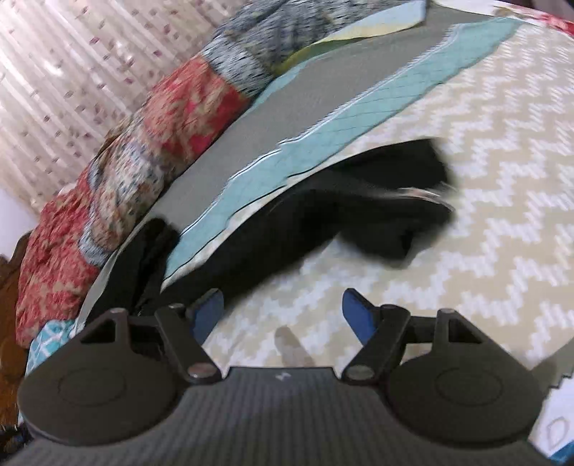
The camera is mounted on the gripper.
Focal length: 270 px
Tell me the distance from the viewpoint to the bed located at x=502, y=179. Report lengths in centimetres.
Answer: 13.7 cm.
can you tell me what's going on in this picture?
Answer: a black gripper is pointed at a patterned bedspread with some dark, crumpled fabric lying on it.
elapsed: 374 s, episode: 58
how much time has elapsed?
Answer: 374 s have elapsed.
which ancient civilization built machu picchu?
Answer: the inca built machu picchu in the 15th century.
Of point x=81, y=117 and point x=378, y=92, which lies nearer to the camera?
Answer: Point x=378, y=92, I think.
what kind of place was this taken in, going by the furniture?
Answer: a bedroom, on a bed
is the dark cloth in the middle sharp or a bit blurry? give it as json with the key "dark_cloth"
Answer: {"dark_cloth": "a bit blurry"}
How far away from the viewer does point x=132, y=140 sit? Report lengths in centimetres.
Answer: Depth: 61.0 cm.
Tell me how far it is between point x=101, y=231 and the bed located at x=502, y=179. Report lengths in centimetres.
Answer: It comes to 84.9 cm.
